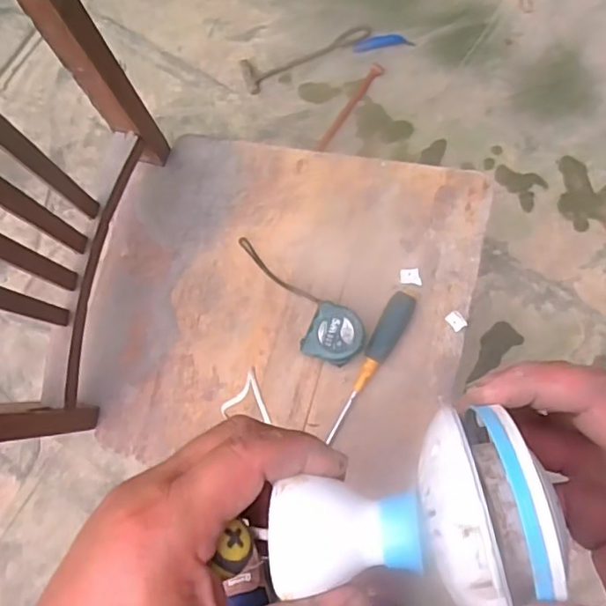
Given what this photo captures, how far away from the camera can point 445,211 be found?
72.1 centimetres

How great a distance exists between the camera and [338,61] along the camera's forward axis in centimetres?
122.5

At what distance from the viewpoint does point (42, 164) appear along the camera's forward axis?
499 mm

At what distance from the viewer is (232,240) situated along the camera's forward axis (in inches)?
27.58

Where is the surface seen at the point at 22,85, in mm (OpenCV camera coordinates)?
(-582, -451, 1209)

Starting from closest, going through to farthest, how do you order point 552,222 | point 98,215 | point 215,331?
point 98,215
point 215,331
point 552,222

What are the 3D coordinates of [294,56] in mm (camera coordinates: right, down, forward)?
(-18, -524, 1241)

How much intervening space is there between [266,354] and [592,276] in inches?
31.98

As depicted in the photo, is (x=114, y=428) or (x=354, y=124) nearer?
(x=114, y=428)

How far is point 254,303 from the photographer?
69.6 centimetres

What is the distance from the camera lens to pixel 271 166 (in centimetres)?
72.3

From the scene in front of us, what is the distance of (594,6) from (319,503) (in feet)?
4.467

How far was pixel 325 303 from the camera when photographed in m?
0.671

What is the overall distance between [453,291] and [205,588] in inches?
22.12

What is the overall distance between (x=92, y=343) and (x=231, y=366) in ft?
0.543

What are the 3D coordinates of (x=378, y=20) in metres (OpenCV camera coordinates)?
(0.164, -0.614, 1.268)

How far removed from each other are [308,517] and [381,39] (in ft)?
4.008

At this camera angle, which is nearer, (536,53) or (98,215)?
(98,215)

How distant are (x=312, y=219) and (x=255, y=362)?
18.6cm

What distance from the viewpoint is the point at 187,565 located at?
0.197 metres

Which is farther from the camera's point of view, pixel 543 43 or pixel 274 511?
pixel 543 43

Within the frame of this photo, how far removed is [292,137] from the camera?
1.208 meters

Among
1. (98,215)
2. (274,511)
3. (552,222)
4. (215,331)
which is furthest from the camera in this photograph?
(552,222)
